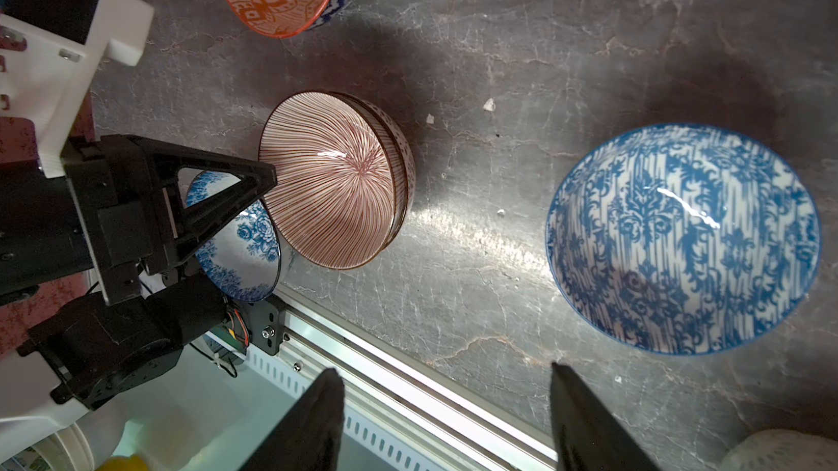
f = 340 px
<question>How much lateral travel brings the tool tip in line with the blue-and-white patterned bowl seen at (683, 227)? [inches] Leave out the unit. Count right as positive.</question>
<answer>+5.8</answer>
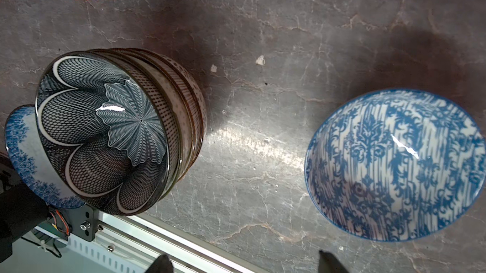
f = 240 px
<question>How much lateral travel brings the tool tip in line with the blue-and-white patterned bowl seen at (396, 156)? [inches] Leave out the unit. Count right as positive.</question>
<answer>+5.4</answer>
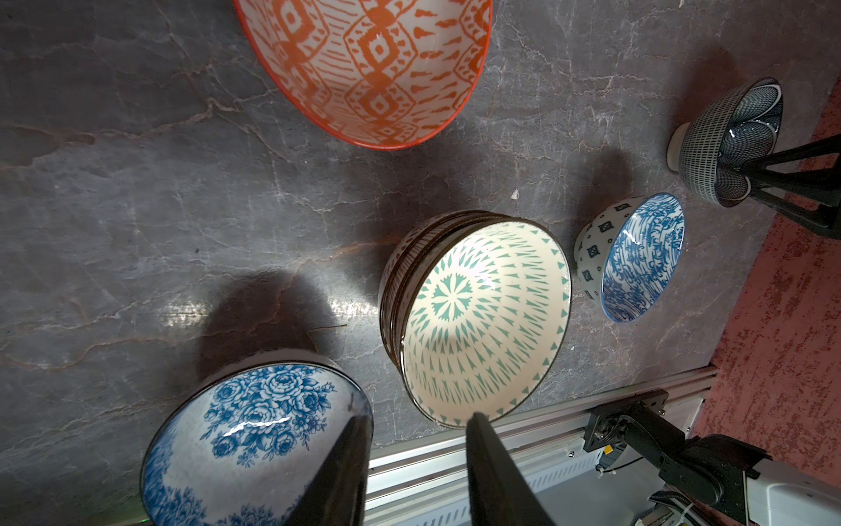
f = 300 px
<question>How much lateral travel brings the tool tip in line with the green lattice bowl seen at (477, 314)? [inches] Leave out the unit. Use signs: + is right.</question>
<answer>+1.8</answer>
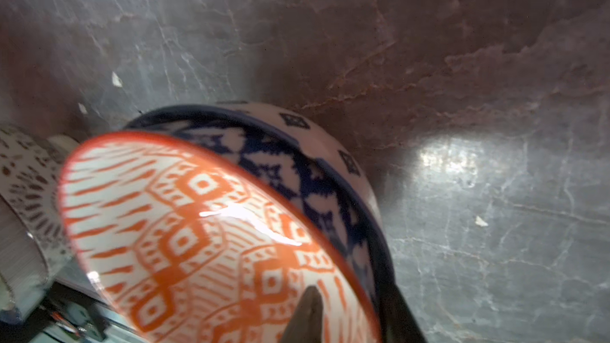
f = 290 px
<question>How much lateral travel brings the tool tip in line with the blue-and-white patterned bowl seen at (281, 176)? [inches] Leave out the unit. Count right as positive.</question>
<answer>-0.6</answer>
